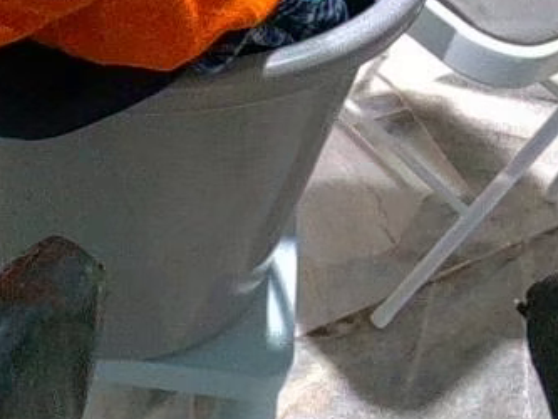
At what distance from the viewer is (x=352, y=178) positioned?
1.067 m

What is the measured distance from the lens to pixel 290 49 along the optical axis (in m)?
0.280

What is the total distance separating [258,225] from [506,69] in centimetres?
33.3

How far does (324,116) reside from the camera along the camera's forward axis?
1.180ft

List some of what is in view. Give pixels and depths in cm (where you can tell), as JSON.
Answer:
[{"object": "grey bin", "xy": [166, 186], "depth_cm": 33.5}, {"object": "small stool", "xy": [215, 387]}]

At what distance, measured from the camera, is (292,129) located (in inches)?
13.25

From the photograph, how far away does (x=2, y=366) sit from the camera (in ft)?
0.215

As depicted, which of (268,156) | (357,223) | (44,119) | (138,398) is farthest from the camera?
(357,223)

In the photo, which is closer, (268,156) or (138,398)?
(268,156)

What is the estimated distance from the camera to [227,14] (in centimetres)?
23.5

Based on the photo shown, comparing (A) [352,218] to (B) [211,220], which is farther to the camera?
(A) [352,218]

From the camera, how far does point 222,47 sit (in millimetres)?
255

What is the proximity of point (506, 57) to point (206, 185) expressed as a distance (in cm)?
39.3

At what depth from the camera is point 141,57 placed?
0.224m

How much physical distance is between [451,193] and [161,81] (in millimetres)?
811

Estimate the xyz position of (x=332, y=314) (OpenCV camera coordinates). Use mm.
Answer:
(72, 142, 913)

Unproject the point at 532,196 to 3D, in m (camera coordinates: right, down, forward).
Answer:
(0.410, -0.019, 1.118)

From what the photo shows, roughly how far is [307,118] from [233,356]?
0.262 m
